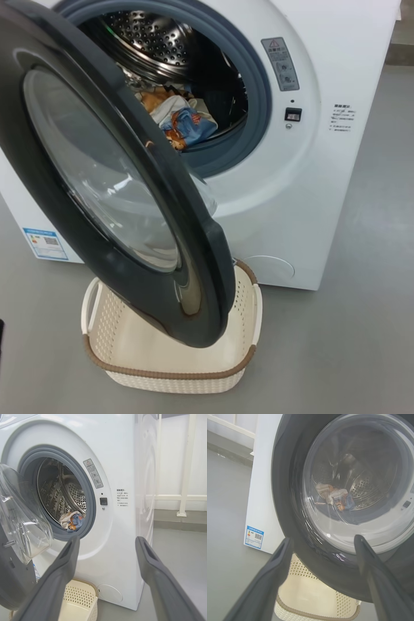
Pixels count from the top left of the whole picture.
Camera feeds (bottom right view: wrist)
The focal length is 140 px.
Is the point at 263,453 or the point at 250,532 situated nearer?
the point at 263,453

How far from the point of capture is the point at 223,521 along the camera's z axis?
70.1 centimetres

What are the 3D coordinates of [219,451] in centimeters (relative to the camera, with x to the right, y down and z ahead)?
(-65.8, -48.1, 110.9)

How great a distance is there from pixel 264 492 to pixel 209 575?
340 millimetres

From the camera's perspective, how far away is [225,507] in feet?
2.538

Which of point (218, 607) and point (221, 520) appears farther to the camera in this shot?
point (221, 520)

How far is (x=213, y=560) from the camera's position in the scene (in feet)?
1.795

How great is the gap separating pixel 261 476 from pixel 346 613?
540mm

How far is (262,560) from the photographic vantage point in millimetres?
622

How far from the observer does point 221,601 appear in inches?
17.78

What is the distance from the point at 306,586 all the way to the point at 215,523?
0.495 meters

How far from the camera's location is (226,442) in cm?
119.8

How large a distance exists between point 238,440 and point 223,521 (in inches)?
32.76

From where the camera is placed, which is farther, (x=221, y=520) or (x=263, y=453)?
(x=221, y=520)

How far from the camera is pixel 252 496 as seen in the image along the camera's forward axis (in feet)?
1.807

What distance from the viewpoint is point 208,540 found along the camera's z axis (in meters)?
0.599

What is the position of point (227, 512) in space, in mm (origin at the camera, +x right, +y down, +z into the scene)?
(-415, -25, 756)

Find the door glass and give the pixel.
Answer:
(339,498)
